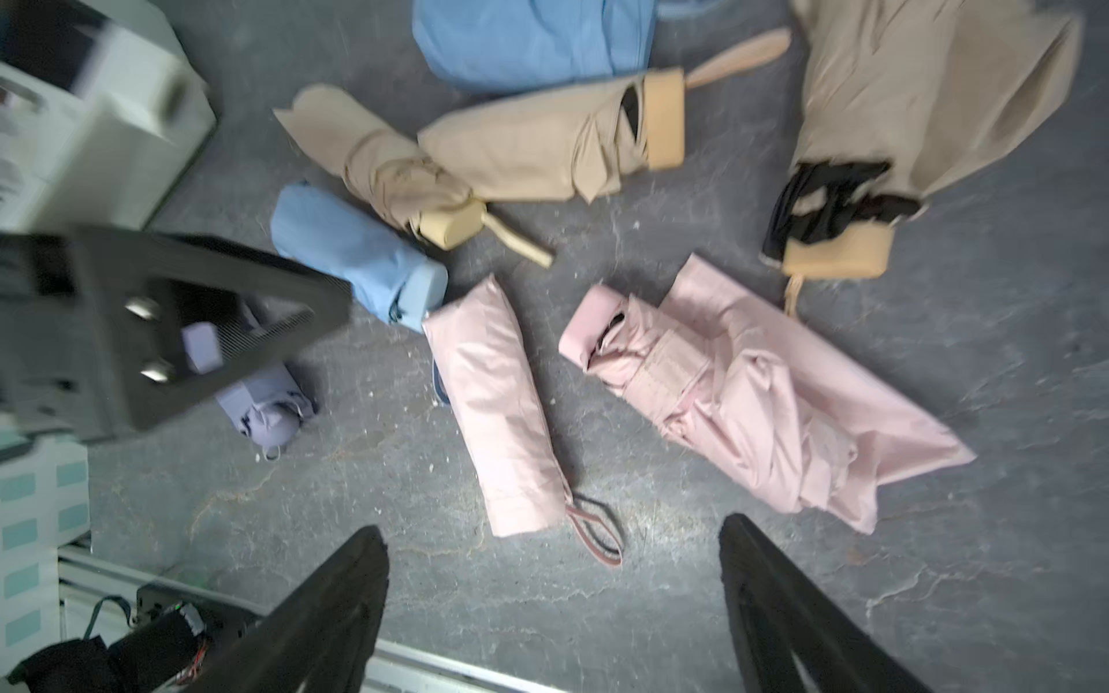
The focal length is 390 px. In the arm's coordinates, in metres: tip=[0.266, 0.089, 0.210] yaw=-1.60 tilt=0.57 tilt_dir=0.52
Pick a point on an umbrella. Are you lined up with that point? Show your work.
Umbrella: at (745, 388)
Spot straight below the gripper: (634, 412)
Gap right in the picture ≈ 0.064 m
Gap up in the picture ≈ 0.028 m
Picture right, in the arm's axes = (cos(yaw), sin(yaw)) = (cos(-1.60), sin(-1.60)) = (-0.029, -1.000)
Picture up, in the arm's axes = (-sin(yaw), cos(yaw)) = (1.000, -0.029)
Move = gap right · picture right + gap up · picture up = 0.064 · (-0.029, -1.000) + 0.028 · (1.000, -0.029) = (0.026, -0.065) m
New position = tip + move = (0.266, 0.089) + (0.026, -0.065) = (0.292, 0.024) m
Length of the move = √(0.026² + (-0.065)²) = 0.070 m
Lined up (within 0.02 m)? 0.070 ≥ 0.02, so no
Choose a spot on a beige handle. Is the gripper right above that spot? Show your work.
Beige handle: at (760, 49)
Spot straight below the gripper: (634, 412)
Gap right in the picture ≈ 0.074 m
Gap up in the picture ≈ 0.207 m
Picture right, in the arm's axes = (cos(yaw), sin(yaw)) = (cos(-1.60), sin(-1.60)) = (-0.029, -1.000)
Picture up, in the arm's axes = (-sin(yaw), cos(yaw)) = (1.000, -0.029)
Move = gap right · picture right + gap up · picture up = 0.074 · (-0.029, -1.000) + 0.207 · (1.000, -0.029) = (0.205, -0.080) m
New position = tip + move = (0.266, 0.089) + (0.205, -0.080) = (0.471, 0.009) m
Length of the move = √(0.205² + (-0.080)²) = 0.220 m
Lined up (within 0.02 m)? 0.220 ≥ 0.02, so no
